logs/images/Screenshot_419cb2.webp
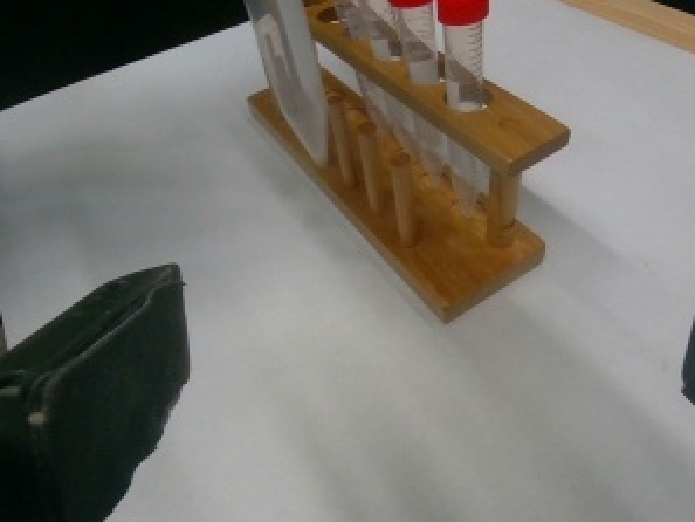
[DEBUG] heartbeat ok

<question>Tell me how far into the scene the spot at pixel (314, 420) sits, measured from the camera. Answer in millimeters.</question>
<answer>230</answer>
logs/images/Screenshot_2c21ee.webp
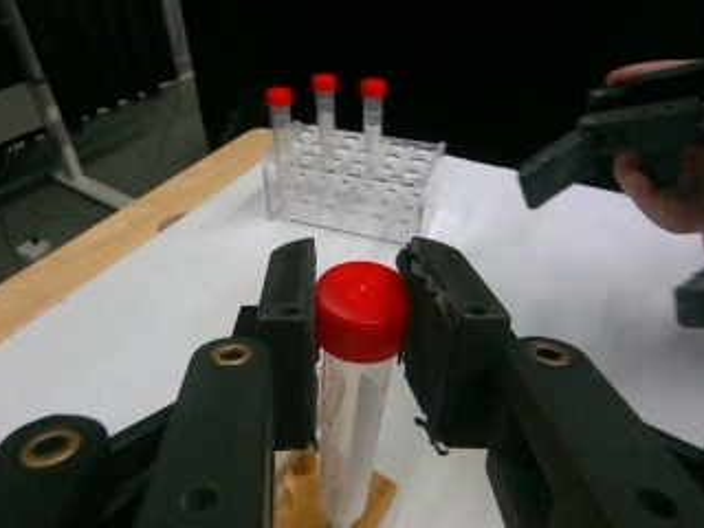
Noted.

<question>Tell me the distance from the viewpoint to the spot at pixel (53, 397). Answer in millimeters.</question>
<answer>313</answer>
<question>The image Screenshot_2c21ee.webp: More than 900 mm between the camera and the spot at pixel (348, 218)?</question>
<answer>No</answer>
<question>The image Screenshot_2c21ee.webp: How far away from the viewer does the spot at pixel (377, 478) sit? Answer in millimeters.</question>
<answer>263</answer>
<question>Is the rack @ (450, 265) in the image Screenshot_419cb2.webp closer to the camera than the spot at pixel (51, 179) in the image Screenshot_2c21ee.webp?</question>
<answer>Yes</answer>
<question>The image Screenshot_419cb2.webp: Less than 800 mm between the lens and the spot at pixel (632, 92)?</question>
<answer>Yes</answer>
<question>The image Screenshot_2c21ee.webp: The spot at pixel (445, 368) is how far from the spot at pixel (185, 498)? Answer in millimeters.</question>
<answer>45</answer>
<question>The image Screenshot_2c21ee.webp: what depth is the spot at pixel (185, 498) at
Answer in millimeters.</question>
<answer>46</answer>
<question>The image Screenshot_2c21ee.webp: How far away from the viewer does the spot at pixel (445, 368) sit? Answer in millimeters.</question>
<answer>77</answer>
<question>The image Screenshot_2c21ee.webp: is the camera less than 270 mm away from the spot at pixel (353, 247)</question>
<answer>No</answer>
